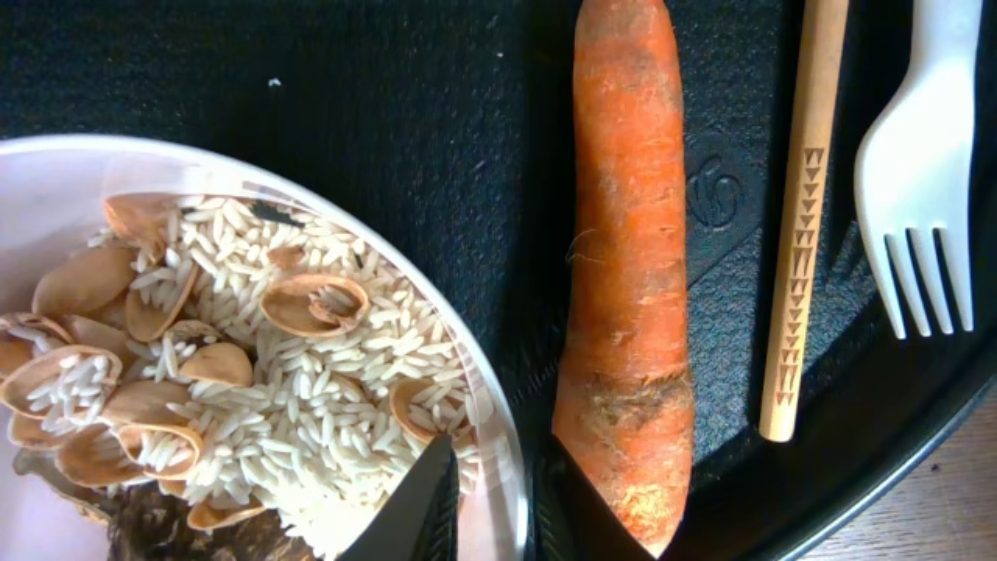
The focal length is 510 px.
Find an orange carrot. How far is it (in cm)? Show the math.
Pixel: (625, 382)
Edge pixels: (574, 278), (684, 278)
Size in the image = 684 − 574 = 110 px
True size ≈ 2.2 cm
Distance = focal length × true size ÷ size in the image = 510 × 2.2 ÷ 110 = 10.2 cm
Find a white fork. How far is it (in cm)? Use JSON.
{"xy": [915, 150], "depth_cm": 11.1}
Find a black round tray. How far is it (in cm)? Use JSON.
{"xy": [410, 116], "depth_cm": 11.2}
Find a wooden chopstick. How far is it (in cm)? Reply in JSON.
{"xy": [787, 306], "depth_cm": 11.8}
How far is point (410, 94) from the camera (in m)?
0.11
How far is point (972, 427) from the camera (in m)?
0.14
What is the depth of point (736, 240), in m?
0.12
